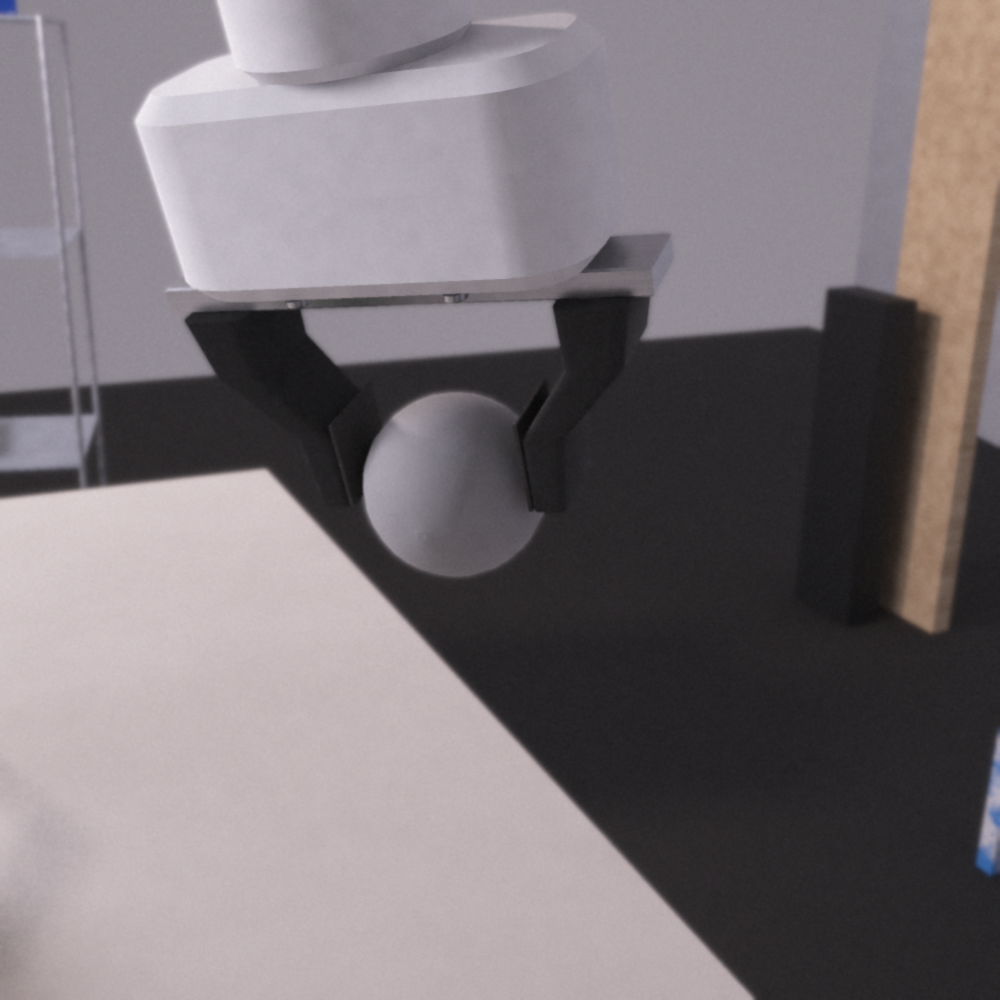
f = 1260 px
For the point at (162, 132) and the point at (518, 569), whose distance to the camera is larger?

point at (518, 569)

Is the point at (293, 365) nearer the camera than the point at (70, 230), or is it the reverse?

point at (293, 365)

Of the ball seen at (449, 485) and the point at (993, 291), which one is farther from the camera?

point at (993, 291)

Depth check: is the point at (791, 529) in front of the point at (291, 313) from the camera's point of view?

No

